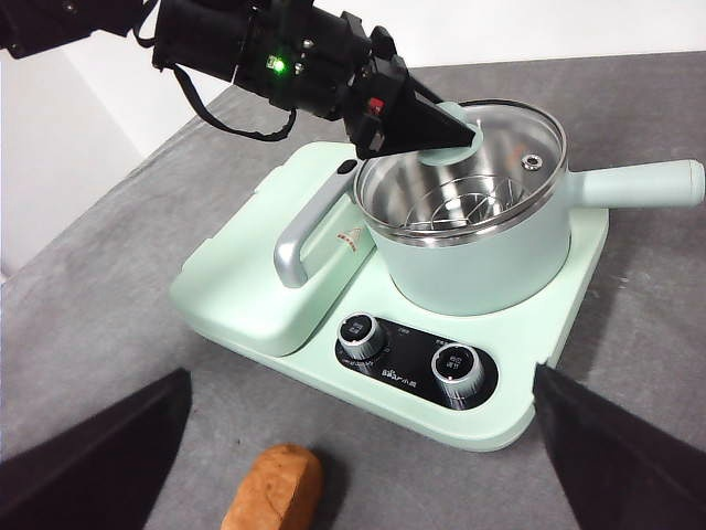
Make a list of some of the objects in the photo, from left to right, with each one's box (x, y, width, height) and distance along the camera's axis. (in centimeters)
mint green electric cooker: [171, 100, 533, 351], 38.6 cm
brown bread loaf: [221, 444, 102, 86], 34.9 cm
mint green pot: [354, 100, 350, 216], 32.6 cm

